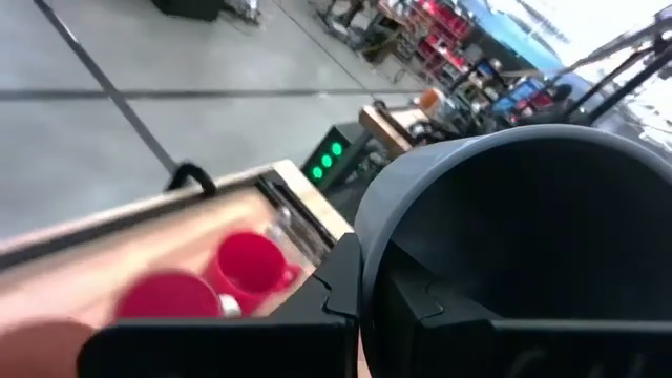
More than 60 millimeters wide: is that true of the red cup near column 248, row 272?
Answer: Yes
How far away from the viewer does the red cup near column 248, row 272 sit? (Unit: mm) Digits only.
Answer: 424
